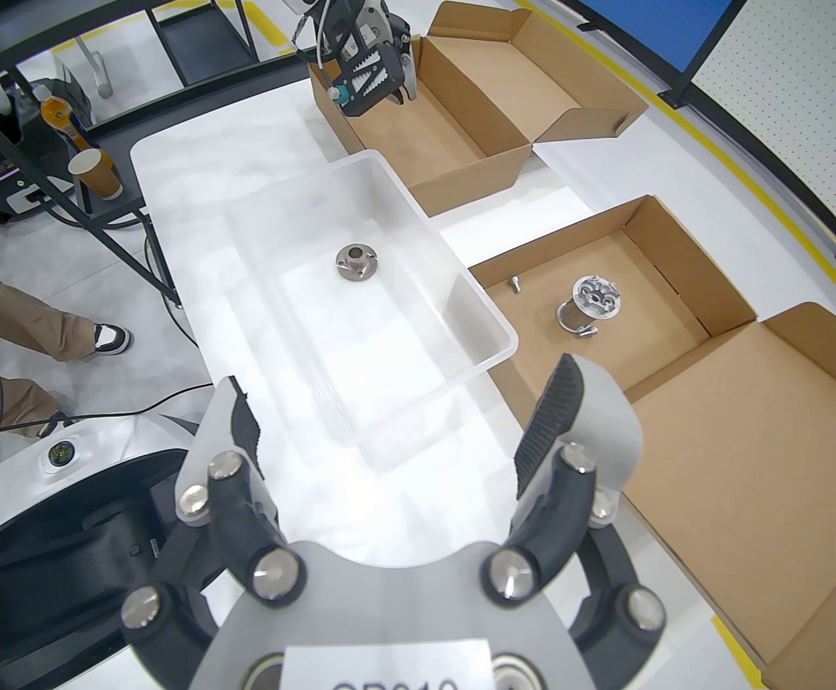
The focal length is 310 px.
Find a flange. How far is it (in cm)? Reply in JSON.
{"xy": [357, 260], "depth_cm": 40.4}
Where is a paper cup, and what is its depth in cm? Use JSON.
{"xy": [98, 174], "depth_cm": 62.0}
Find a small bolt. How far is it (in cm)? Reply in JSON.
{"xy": [516, 284], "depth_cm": 42.0}
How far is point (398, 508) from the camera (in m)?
0.327
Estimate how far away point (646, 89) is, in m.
1.480
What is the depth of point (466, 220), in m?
0.456
